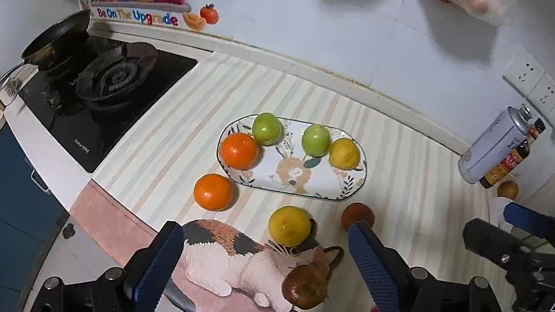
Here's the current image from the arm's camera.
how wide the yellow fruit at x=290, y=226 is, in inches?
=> To grasp the yellow fruit at x=290, y=226, the gripper must open about 2.4 in.
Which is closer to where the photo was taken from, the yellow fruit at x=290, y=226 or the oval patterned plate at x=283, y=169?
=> Between the yellow fruit at x=290, y=226 and the oval patterned plate at x=283, y=169, the one that comes first in depth is the yellow fruit.
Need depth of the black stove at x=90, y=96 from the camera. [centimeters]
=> The distance between the lens and the black stove at x=90, y=96 is 48.1 cm.
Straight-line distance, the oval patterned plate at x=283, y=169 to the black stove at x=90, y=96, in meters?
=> The distance of the oval patterned plate at x=283, y=169 from the black stove at x=90, y=96 is about 0.505 m.
